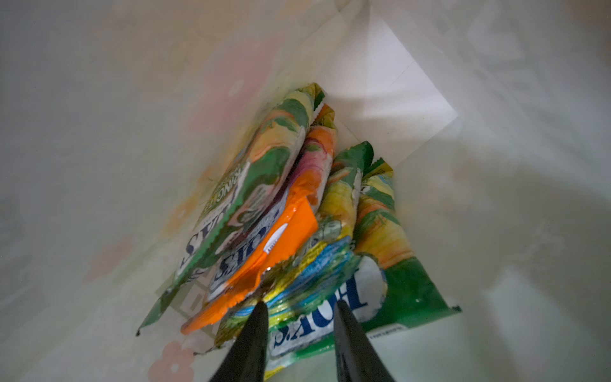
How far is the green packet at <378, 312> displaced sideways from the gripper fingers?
3.7 centimetres to the right.
